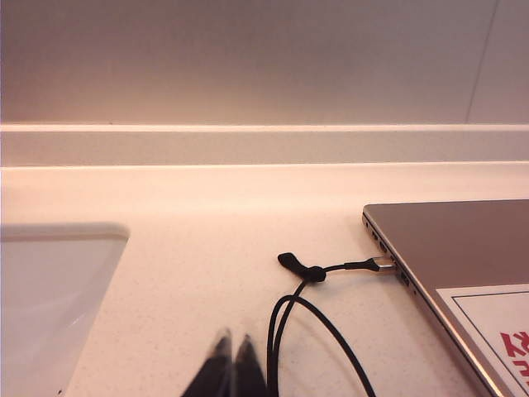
| fingertip-to-white sticker distance | 21.4 cm. |
| fingertip plane to the silver Dell laptop near x=458, y=254 | 17.9 cm. |
| left or right from the jaws to the silver Dell laptop near x=458, y=254 | Right. |
